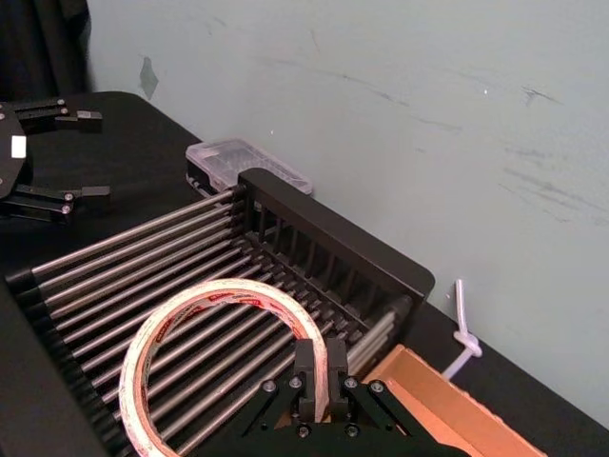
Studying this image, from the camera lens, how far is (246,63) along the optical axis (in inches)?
19.29

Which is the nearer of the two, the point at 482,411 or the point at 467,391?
the point at 482,411

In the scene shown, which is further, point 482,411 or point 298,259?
point 298,259

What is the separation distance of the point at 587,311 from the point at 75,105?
31.78 inches

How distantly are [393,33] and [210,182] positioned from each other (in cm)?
26.6

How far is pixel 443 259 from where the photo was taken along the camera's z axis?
37.6 cm

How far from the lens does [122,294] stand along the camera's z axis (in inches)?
13.08

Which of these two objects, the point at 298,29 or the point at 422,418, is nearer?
the point at 422,418

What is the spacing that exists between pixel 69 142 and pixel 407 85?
50.4 cm

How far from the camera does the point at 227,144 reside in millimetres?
522

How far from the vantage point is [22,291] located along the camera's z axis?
0.257m

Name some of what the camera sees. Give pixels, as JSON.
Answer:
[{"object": "ring", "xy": [222, 291]}]

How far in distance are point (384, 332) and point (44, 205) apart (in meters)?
0.261

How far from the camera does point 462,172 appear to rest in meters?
0.331

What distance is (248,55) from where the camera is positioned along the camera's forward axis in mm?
481

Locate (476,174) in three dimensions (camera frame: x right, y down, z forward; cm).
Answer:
(14.7, -5.1, 32.3)

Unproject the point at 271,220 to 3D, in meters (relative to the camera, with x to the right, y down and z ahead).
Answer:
(-0.037, -0.014, 0.396)

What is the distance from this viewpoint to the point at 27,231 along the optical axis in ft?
1.310
